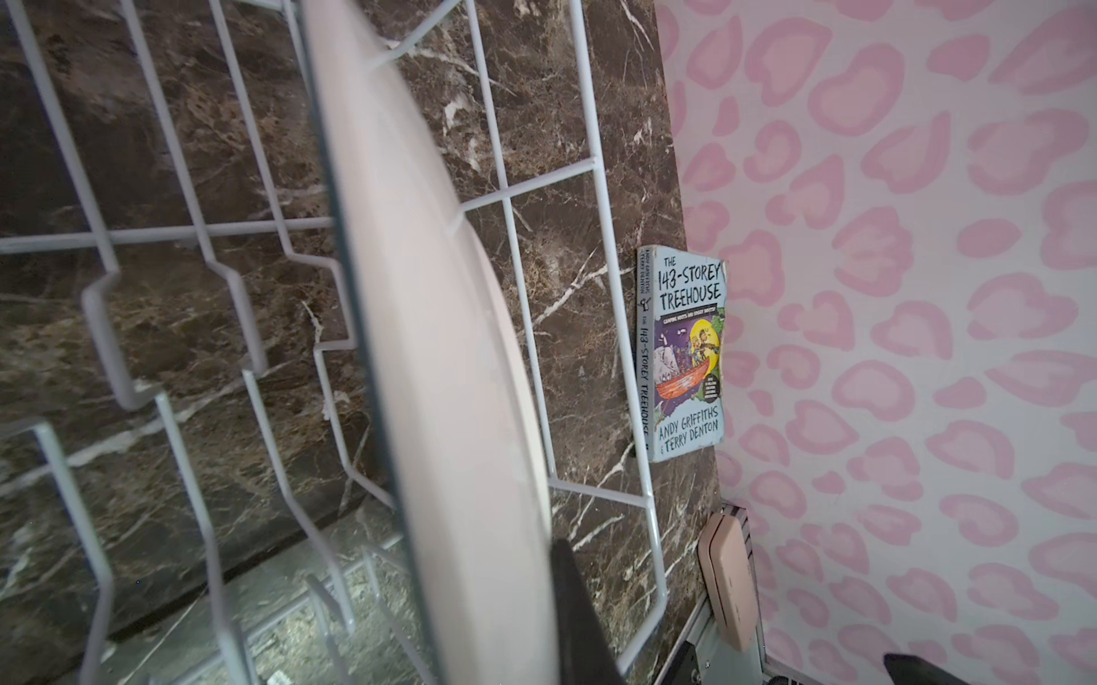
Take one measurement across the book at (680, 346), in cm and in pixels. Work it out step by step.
Physical span ≈ 19.7 cm
Opposite edges: (680, 454), (681, 251)
Span in pixels = √((681 - 680)² + (454 - 251)²) = 203 px
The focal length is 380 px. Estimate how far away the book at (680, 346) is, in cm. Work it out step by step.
Depth = focal length × physical span / span in pixels = 380 × 19.7 / 203 = 36.9 cm
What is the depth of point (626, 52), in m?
0.369
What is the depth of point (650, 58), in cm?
40.0
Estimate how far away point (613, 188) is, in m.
0.356
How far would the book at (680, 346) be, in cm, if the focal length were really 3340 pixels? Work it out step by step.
Depth = focal length × physical span / span in pixels = 3340 × 19.7 / 203 = 324.1 cm
